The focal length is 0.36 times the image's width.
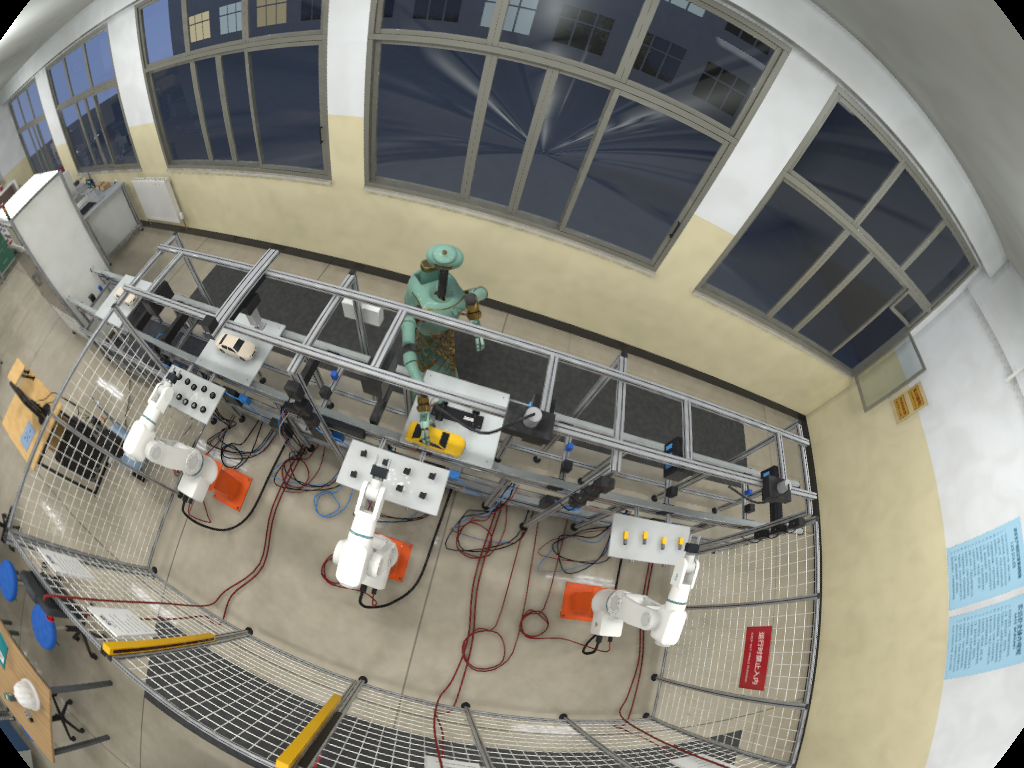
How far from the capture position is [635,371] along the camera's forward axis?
10.769 feet

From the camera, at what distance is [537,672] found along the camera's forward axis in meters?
1.877

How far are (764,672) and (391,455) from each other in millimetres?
2184

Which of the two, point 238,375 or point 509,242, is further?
point 509,242

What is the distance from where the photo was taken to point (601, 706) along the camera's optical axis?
70.62 inches

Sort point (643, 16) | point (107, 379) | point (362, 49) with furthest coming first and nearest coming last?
point (107, 379), point (362, 49), point (643, 16)

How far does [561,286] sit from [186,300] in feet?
9.131

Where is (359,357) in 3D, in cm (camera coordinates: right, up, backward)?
(-78.9, 13.7, -180.9)

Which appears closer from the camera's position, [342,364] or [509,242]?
[342,364]

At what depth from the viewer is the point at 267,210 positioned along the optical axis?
8.746 feet

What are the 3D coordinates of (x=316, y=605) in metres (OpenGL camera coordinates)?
(-1.215, -1.376, -1.801)

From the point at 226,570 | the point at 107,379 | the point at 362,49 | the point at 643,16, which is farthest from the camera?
the point at 107,379

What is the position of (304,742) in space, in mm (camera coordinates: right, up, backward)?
(-676, -1168, -662)

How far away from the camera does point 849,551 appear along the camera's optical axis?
2.254 meters

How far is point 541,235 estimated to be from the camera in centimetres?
250.0

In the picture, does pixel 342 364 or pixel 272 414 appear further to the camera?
pixel 272 414

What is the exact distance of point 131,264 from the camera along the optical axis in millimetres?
2597

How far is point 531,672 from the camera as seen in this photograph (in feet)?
6.139

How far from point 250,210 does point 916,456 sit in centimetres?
655.6

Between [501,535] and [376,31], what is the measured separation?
3317 millimetres

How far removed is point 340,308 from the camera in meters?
2.923

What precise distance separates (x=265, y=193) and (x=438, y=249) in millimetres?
2419

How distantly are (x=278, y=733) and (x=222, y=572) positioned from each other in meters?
1.147
